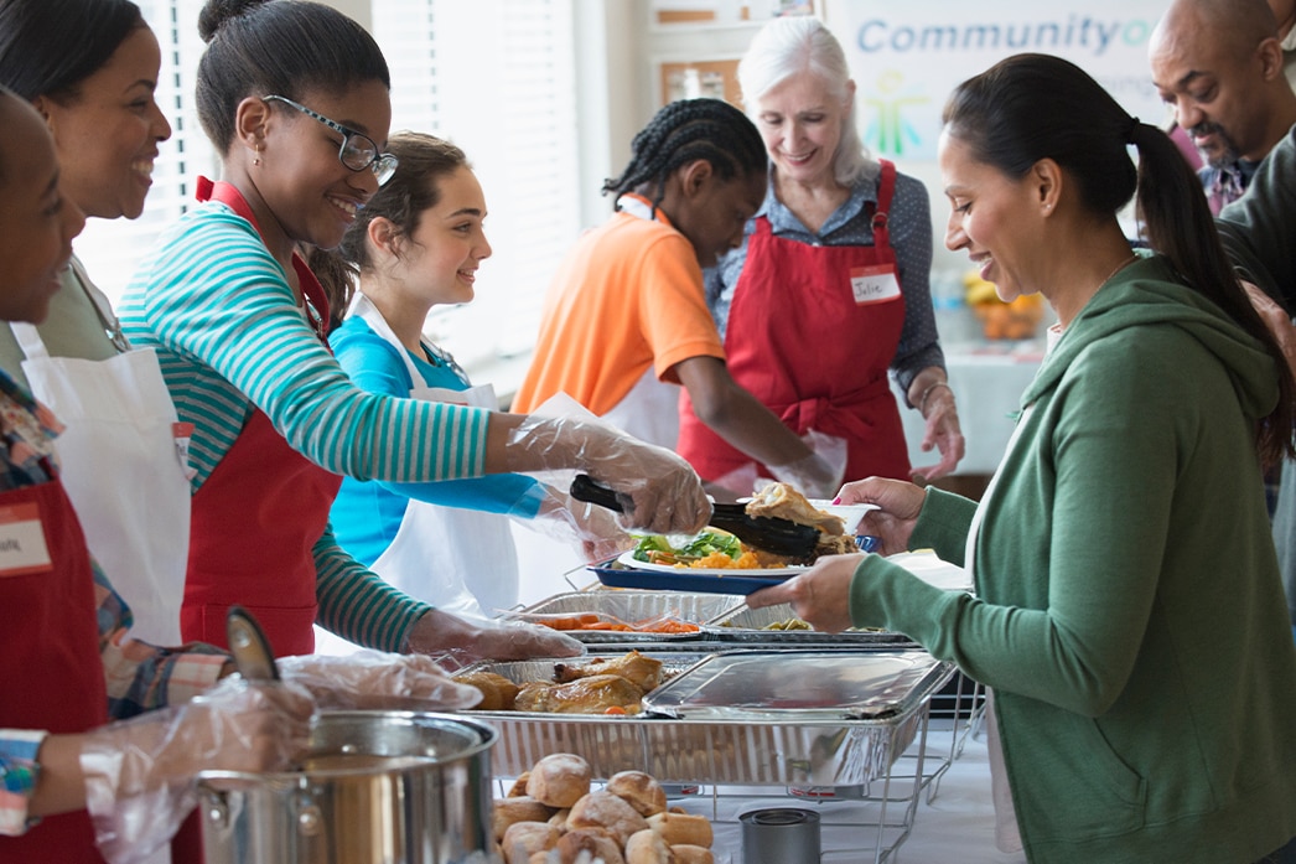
the depth at the aluminum foil tray at pixel [706, 736]? Use m. Along the camera's viewing axis, the aluminum foil tray at pixel [706, 736] is 2.36 m out.
Work out how far the clear plastic glove at pixel [618, 470] is from the aluminum foil tray at pixel [706, 736]. Use m. Going straight from the clear plastic glove at pixel [618, 470] to the aluminum foil tray at pixel [706, 736] covers 0.33 m.
please estimate depth for the plate of food at pixel [729, 553]
Use m. The z-distance from the camera to the plate of food at pixel [729, 553] is 3.05 m.
Report the point-to-point distance between the plate of food at pixel [729, 553] and the spot at [711, 453]. Use m. A straight line from the plate of food at pixel [729, 553] to the spot at [711, 453] would be 1.15 m long.
Where along the depth axis is the clear plastic glove at pixel [618, 470], counting from the camera? Use m. The clear plastic glove at pixel [618, 470] lies at roughly 2.52 m from the camera.
i need the depth for the spot at [1032, 238]
Use m. Seen from the camera, the spot at [1032, 238] lies at a depth of 2.44 m.
What distance is the spot at [711, 453] from the camera at? Use m. The z-distance from the camera to the spot at [711, 453] is 4.19 m.
